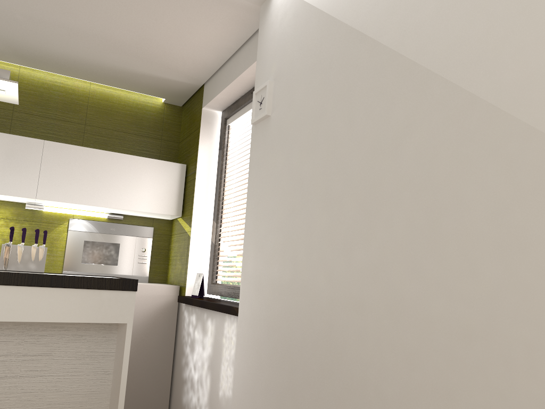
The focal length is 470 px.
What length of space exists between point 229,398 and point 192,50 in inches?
86.9

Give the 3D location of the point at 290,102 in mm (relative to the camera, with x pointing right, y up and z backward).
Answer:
(81, 466, -2156)

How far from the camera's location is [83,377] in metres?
2.18

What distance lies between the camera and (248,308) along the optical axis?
2263mm

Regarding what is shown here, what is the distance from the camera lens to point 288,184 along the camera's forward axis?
6.78 ft

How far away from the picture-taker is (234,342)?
2.62 m

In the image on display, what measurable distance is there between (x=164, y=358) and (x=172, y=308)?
36 cm

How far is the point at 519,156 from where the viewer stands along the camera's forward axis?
109 centimetres

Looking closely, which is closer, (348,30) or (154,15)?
(348,30)

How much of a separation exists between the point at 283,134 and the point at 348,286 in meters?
0.86

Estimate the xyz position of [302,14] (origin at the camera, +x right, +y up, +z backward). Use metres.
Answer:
(0.14, 0.87, -2.17)

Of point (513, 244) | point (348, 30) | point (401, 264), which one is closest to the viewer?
point (513, 244)

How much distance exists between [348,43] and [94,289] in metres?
1.47

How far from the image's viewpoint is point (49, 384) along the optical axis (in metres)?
2.11

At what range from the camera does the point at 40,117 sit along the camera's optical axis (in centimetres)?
371

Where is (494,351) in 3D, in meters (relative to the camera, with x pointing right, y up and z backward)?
(0.51, -0.34, -1.08)

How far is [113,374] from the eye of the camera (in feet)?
7.29

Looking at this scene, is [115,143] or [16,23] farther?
[115,143]

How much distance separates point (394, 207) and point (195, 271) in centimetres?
238

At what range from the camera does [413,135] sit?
141 cm

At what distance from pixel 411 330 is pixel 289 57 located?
142 cm

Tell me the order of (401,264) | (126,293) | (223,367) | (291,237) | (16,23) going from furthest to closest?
(16,23) → (223,367) → (126,293) → (291,237) → (401,264)

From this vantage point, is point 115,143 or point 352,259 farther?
point 115,143
